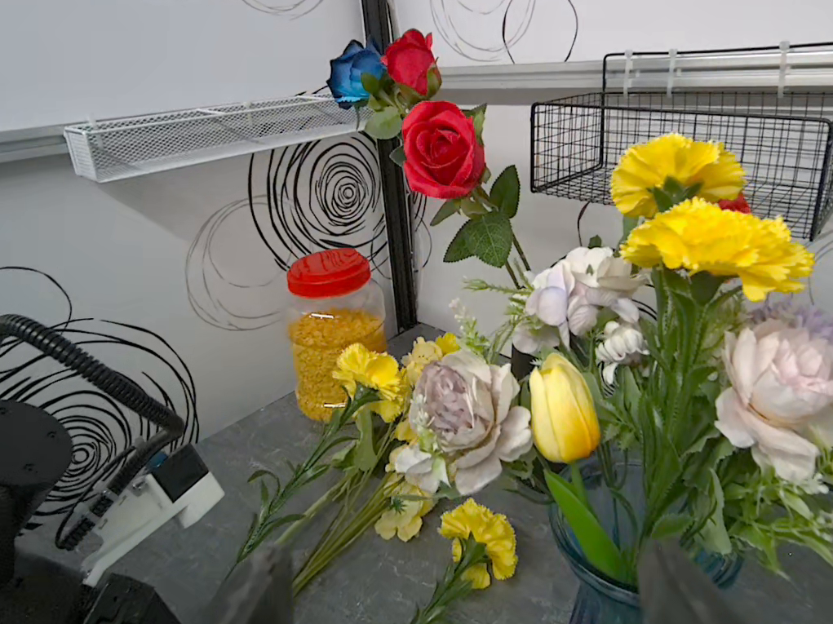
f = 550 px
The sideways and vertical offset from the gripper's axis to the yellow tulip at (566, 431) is 45 millimeters right and 92 millimeters down.
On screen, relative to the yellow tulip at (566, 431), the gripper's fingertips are lower.
